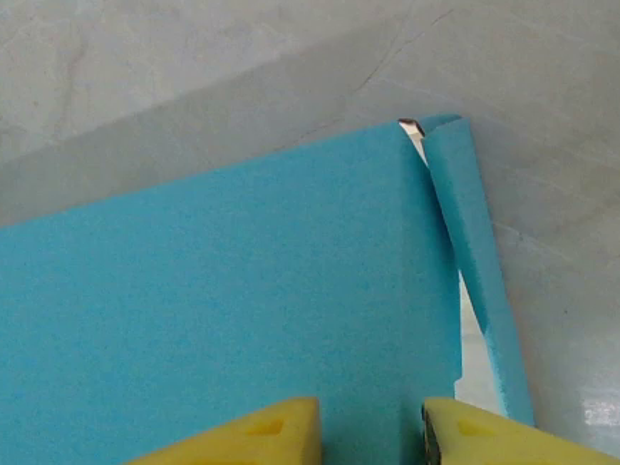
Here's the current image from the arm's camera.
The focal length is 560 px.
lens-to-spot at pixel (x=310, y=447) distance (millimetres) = 80
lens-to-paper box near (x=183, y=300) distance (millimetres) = 135
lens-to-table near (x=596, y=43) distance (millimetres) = 107
